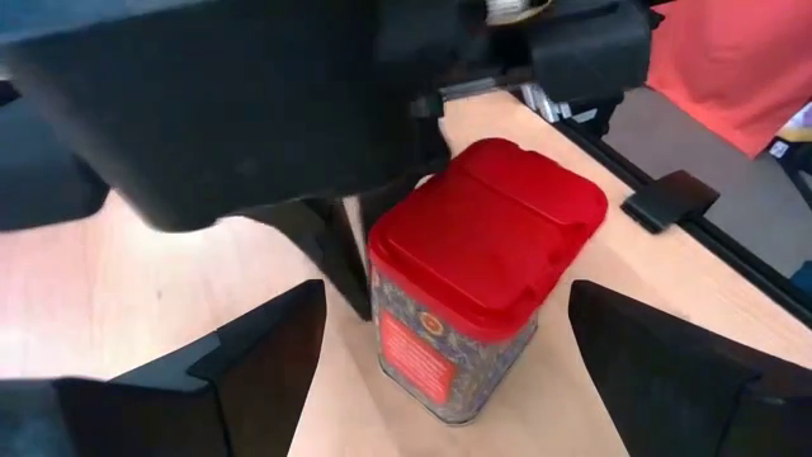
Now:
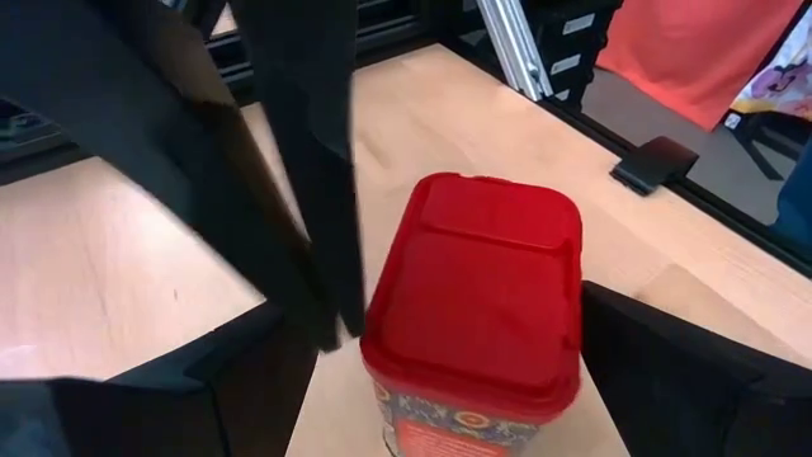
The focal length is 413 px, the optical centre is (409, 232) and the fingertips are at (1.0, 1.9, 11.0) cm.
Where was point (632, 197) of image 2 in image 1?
[640, 233]
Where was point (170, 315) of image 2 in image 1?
[151, 315]
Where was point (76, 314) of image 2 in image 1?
[64, 308]
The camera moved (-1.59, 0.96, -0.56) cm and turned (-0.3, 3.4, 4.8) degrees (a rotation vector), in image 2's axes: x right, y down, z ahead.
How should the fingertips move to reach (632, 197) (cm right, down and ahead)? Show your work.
Match in image 1: (640, 233)
Lens distortion: small
Without the rotation = (640, 233) rotated by (0.3, -3.4, -4.8) degrees = (608, 213)
Disparity in x = 608 - 632 = -24 px
Pixels from centre = 608 - 409 = 199 px
Depth = (focal length * move right - pixels from centre * move ahead) / disparity = (413 * (-1.59) - 199 * (-0.56)) / (-24) = (-656.67 - (-111.44)) / (-24) = -545.23 / (-24) = 22.7 cm
Right of the camera = (x - centre x) * depth / focal length = (632 - 409) * 22.7 / 413 = 12.3 cm
Down from the camera = (y - centre y) * depth / focal length = (197 - 232) * 22.7 / 413 = -1.9 cm
Offset = (right, down, depth) - fingertips = (12.3, -1.9, 22.7) - (1.0, 1.9, 11.0) = (11.3, -3.8, 11.7) cm
Between the fingers? no
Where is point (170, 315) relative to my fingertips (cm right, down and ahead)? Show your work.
Match in image 1: (151, 315)
Lens distortion: small
Without the rotation = (151, 315) rotated by (0.3, -3.4, -4.8) degrees = (124, 339)
Disparity in x = 124 - 170 = -46 px
Pixels from centre = 124 - 409 = -285 px
Depth = (focal length * move right - pixels from centre * move ahead) / disparity = (413 * (-1.59) - (-285) * (-0.56)) / (-46) = (-656.67 - 159.6) / (-46) = -816.27 / (-46) = 17.7 cm
Right of the camera = (x - centre x) * depth / focal length = (170 - 409) * 17.7 / 413 = -10.2 cm
Down from the camera = (y - centre y) * depth / focal length = (315 - 232) * 17.7 / 413 = 3.6 cm
Offset = (right, down, depth) - fingertips = (-10.2, 3.6, 17.7) - (1.0, 1.9, 11.0) = (-11.2, 1.7, 6.7) cm
Between the fingers? no
